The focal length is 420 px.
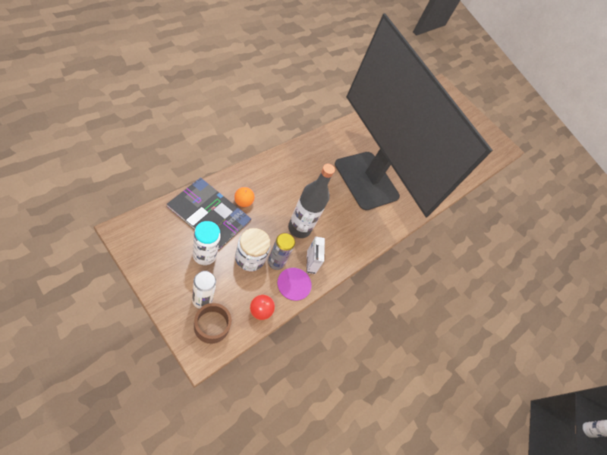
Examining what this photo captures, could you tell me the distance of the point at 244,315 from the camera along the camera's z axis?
1114 millimetres

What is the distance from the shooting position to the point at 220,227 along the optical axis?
1.211 meters

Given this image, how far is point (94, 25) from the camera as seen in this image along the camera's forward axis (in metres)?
2.435

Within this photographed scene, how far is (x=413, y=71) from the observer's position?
1124 mm

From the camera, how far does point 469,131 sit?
1020 millimetres

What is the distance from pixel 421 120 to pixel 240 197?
55.7cm

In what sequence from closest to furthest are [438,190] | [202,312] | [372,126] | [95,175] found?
[202,312]
[438,190]
[372,126]
[95,175]

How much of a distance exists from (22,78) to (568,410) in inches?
121.20

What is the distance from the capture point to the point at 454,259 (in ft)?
7.372

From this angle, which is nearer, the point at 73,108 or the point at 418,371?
the point at 418,371

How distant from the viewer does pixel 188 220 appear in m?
1.196

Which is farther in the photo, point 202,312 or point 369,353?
point 369,353

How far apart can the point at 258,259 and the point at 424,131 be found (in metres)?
0.575

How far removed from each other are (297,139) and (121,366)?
3.558 feet

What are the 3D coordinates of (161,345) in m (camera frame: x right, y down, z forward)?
(-0.567, 0.471, 1.663)

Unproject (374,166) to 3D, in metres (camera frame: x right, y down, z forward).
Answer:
(0.239, -0.206, 1.406)

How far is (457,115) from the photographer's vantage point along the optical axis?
1039 millimetres

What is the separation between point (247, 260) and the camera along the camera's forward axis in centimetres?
111.9

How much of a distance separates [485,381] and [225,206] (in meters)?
1.502

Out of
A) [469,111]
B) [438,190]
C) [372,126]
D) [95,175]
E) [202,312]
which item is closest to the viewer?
[202,312]

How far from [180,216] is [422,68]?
30.65 inches

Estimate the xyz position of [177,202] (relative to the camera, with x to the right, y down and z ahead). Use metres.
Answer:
(-0.368, -0.074, 1.216)
